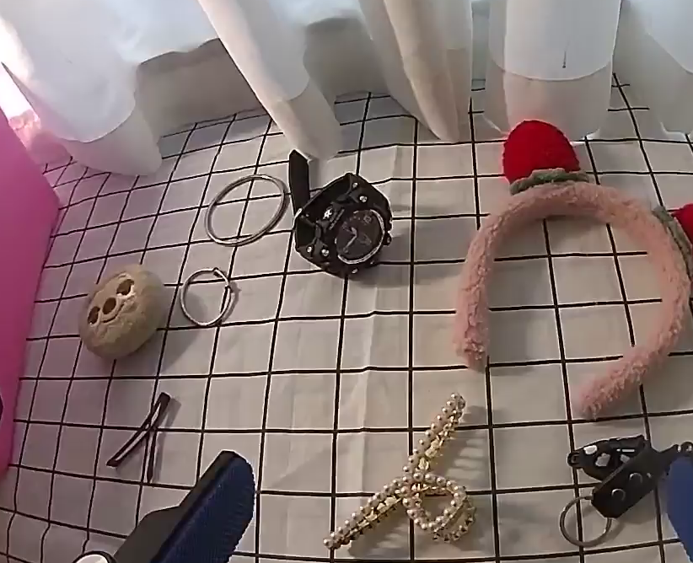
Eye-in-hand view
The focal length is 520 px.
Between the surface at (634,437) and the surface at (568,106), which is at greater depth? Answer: surface at (568,106)
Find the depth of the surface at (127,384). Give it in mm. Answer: 368
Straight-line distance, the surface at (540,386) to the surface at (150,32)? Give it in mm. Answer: 461
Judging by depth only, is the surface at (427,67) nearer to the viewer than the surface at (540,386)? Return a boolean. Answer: False
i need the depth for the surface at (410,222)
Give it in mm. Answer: 378
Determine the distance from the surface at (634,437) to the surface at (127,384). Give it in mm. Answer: 347
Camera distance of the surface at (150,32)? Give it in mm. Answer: 439
